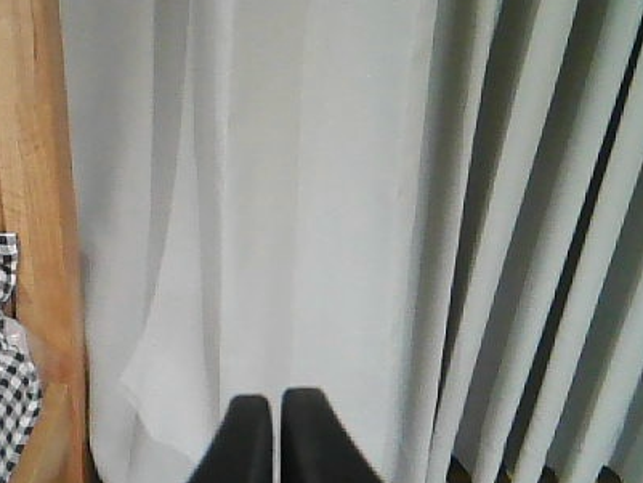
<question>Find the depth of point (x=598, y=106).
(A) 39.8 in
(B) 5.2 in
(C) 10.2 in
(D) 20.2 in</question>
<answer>A</answer>
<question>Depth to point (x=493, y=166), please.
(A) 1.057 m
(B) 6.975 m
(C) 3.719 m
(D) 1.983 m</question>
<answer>A</answer>
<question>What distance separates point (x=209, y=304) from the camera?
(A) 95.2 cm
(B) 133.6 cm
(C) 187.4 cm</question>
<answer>A</answer>
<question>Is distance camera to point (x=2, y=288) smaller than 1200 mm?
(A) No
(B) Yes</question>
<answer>B</answer>
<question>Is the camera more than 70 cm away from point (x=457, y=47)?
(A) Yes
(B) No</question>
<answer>A</answer>
